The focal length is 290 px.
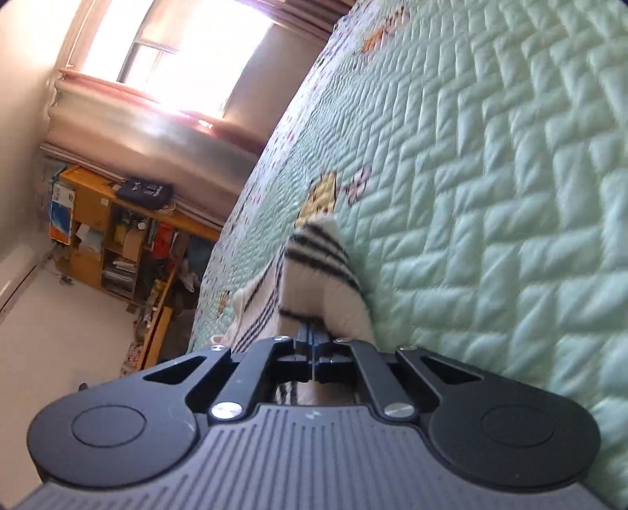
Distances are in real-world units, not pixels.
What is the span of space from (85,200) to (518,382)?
250.4cm

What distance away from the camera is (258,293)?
28.8cm

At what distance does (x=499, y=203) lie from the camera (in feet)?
0.29

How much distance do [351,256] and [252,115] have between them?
2069 mm

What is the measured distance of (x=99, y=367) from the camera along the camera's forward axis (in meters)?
1.61

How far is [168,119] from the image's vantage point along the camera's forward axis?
1.82 meters

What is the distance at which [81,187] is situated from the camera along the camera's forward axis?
165.4cm

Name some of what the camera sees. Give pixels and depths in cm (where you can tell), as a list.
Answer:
- striped sweater [318,267]: 15.3 cm
- pale floor [59,353]

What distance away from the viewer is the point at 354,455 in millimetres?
43

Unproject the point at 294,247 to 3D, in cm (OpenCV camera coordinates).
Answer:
(-1.1, -0.5, 16.1)

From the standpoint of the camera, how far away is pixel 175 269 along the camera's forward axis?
2.05 meters

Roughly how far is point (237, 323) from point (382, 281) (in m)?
0.24

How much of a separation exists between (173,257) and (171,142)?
2.908 ft

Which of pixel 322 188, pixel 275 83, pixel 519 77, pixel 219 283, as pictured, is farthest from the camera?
pixel 275 83

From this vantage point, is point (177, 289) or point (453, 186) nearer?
point (453, 186)

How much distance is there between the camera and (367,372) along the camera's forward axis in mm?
74

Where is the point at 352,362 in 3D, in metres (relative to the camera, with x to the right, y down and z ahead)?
(0.012, 0.035, 0.090)

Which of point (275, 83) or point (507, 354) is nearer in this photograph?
point (507, 354)
